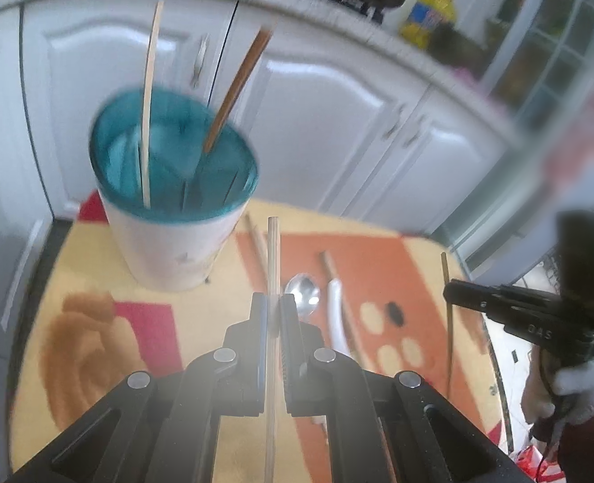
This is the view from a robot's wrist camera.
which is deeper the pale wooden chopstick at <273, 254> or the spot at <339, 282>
It would be the spot at <339, 282>.

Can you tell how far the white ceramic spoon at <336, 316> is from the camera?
Close to 0.276 meters.

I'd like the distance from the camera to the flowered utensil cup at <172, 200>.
I'd estimate 0.206 meters.

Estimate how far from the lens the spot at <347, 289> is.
I'd say 0.314 meters.

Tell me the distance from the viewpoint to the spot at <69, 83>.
That's 0.341 meters.

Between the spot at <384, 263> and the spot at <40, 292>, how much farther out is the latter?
0.128 meters farther.

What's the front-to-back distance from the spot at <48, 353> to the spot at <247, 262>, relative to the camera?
Close to 0.141 meters.

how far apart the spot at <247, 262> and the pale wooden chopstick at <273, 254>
Around 0.150 meters.

